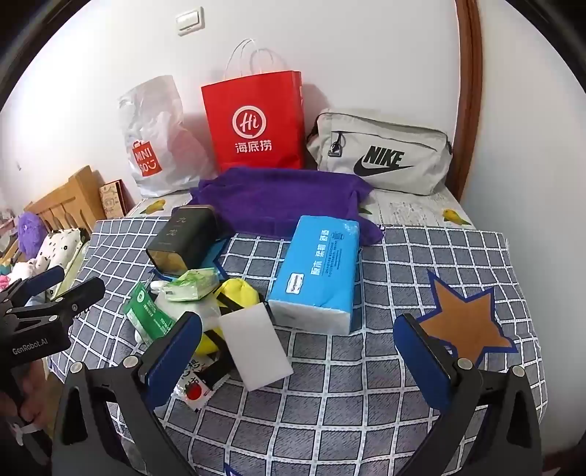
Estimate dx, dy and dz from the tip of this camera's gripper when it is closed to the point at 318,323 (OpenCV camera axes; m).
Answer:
(0.022, 0.046, 0.109)

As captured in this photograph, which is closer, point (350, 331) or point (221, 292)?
point (350, 331)

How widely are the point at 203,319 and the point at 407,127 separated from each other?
556 mm

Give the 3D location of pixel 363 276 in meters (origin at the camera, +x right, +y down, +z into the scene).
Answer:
(0.093, 0.039, 0.309)

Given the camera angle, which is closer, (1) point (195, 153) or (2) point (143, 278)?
(2) point (143, 278)

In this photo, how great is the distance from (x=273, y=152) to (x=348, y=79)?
0.982 feet

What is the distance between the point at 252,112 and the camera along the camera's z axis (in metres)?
0.45

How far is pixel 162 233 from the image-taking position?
12.64 inches

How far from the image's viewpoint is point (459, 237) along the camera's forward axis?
33.8 cm

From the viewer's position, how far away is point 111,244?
0.41 m

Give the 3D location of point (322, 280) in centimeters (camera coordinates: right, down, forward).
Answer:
(2.7, 3.4, 23.9)

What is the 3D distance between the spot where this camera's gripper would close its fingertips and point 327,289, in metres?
0.11

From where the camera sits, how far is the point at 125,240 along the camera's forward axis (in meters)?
0.41

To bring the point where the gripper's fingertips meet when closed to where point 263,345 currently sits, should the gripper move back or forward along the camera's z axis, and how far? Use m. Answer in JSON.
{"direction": "forward", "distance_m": 0.077}

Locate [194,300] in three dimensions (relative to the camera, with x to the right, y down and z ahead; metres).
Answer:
(-0.124, 0.061, 0.247)

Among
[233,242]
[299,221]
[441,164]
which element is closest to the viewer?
[299,221]

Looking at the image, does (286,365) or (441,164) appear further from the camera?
(441,164)

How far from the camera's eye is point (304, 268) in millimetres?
254

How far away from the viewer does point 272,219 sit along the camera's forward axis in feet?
1.20

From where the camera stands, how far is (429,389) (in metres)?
0.06

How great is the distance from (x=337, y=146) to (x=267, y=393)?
49.4 cm

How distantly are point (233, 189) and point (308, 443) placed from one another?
0.51m

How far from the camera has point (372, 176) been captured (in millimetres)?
477

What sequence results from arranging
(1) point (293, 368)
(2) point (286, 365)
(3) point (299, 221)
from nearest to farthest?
(2) point (286, 365) → (1) point (293, 368) → (3) point (299, 221)

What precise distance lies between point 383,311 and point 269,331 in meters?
0.15

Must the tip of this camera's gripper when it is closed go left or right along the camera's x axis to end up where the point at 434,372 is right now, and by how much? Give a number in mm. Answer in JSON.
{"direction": "right", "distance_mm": 49}

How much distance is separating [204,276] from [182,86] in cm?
62.0
